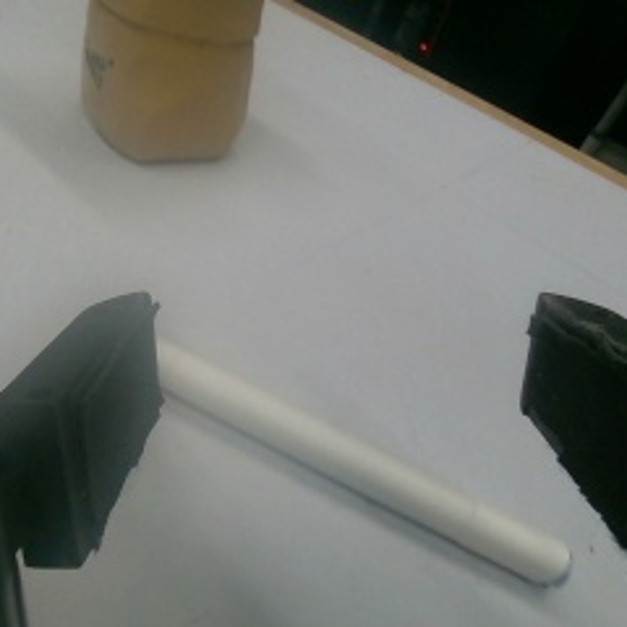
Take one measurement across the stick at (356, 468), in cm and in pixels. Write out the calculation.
Physical size ≈ 1.3 cm
Edges: (347, 486), (369, 444)
Apparent size = √((369 − 347)² + (486 − 444)²) = 47 px
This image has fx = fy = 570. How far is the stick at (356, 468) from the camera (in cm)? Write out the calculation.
Depth = focal length × physical size / apparent size = 570 × 1.3 / 47 = 15.8 cm
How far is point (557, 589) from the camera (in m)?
0.15
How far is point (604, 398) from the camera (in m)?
0.08
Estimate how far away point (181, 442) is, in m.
0.16
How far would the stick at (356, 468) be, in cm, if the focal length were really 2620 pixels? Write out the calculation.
Depth = focal length × physical size / apparent size = 2620 × 1.3 / 47 = 72.5 cm
